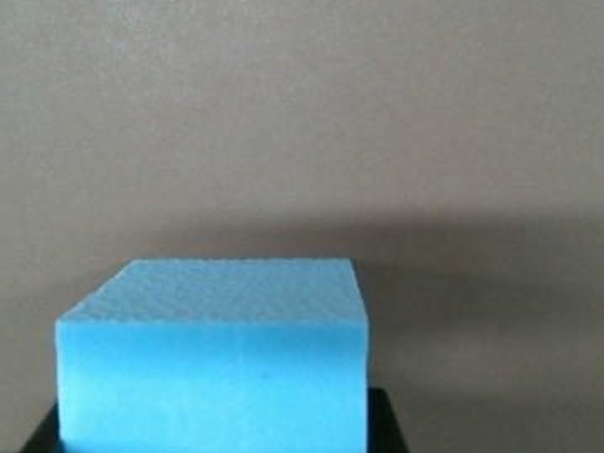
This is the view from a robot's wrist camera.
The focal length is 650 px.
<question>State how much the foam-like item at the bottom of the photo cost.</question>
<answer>I can't tell its price from the photo.</answer>
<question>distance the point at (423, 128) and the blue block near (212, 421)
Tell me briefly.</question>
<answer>Around 9.5 centimeters, point to point.</answer>
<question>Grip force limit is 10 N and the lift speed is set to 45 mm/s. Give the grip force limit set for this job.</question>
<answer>The grip force limit is 10 N.</answer>
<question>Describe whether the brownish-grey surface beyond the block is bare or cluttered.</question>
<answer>The visible part of the surface is bare, with only shadows on it.</answer>
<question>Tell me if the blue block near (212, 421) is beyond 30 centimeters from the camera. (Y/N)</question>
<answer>N</answer>
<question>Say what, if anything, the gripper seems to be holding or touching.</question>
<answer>A light blue block sits right between the dark parts at the bottom edge, so the gripper seems to be holding or touching it.</answer>
